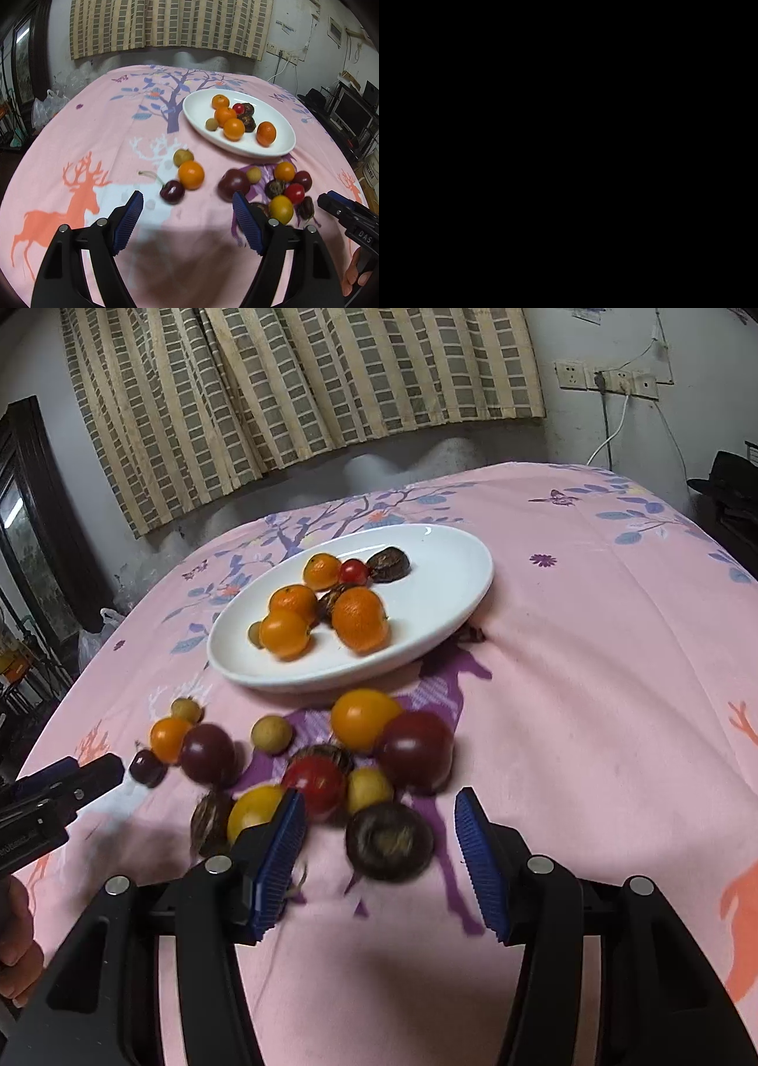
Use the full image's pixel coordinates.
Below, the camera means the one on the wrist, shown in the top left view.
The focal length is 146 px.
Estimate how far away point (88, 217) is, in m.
0.139
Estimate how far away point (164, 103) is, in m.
0.344
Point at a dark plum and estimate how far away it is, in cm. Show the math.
Location: (234, 183)
Edges: (217, 191), (247, 177)
Apparent size = sqrt((247 - 217)^2 + (191 - 177)^2) = 33 px
Real size ≈ 4.0 cm
Distance = focal length * real size / apparent size = 146 * 4.0 / 33 = 17.7 cm
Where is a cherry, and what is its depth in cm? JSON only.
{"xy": [172, 191], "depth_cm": 16.4}
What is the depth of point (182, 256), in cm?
13.0
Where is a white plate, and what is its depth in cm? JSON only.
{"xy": [279, 123], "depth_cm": 30.5}
